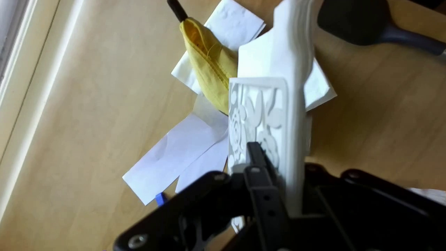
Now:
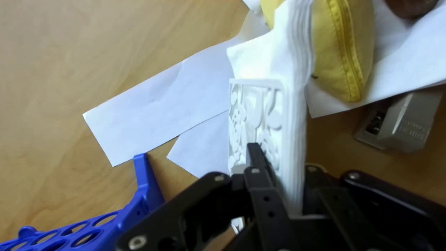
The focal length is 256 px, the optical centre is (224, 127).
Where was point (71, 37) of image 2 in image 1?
[108, 134]
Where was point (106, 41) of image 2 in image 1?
[126, 132]
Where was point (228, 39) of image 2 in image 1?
[191, 113]
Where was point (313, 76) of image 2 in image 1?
hidden
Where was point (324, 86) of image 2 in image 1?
hidden
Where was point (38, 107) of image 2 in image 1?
[97, 179]
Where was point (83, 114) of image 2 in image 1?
[122, 177]
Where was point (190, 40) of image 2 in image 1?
[171, 119]
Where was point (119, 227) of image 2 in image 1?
hidden
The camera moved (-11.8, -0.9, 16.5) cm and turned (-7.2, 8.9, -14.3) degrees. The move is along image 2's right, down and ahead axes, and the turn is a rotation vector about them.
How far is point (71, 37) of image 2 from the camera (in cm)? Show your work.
Same point in image 1: (108, 134)
Lens distortion: small
Corrected for the turn = (108, 134) rotated by (7.2, -8.9, 14.3) degrees = (61, 64)
Parallax in y = 64 − 37 = 27 px
Pixels from centre = 64 − 127 = -63 px
Depth = (focal length × move down − pixels from centre × move ahead) / parallax = (256 × (-0.9) − (-63) × 16.5) / 27 = (-230.4 − (-1039.5)) / 27 = 809.1 / 27 = 30.0 cm
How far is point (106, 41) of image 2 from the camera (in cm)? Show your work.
Same point in image 1: (126, 132)
Lens distortion: small
Corrected for the turn = (126, 132) rotated by (7.2, -8.9, 14.3) degrees = (82, 67)
Parallax in y = 67 − 41 = 26 px
Pixels from centre = 67 − 127 = -60 px
Depth = (focal length × move down − pixels from centre × move ahead) / parallax = (256 × (-0.9) − (-60) × 16.5) / 26 = (-230.4 − (-990)) / 26 = 759.6 / 26 = 29.2 cm
